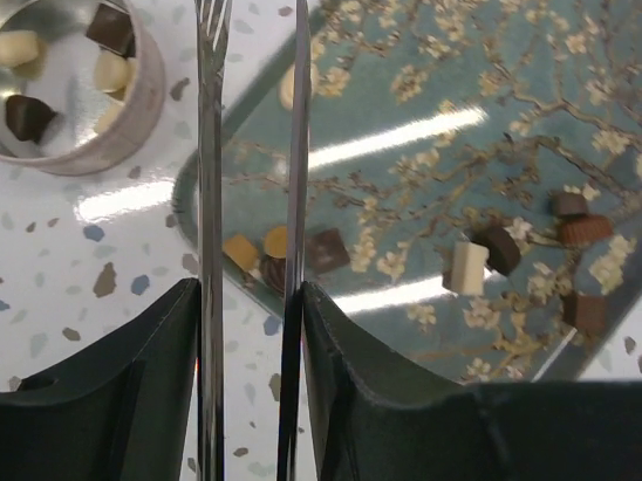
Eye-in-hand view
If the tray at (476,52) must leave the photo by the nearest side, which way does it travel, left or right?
right

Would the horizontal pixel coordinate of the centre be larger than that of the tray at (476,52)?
no

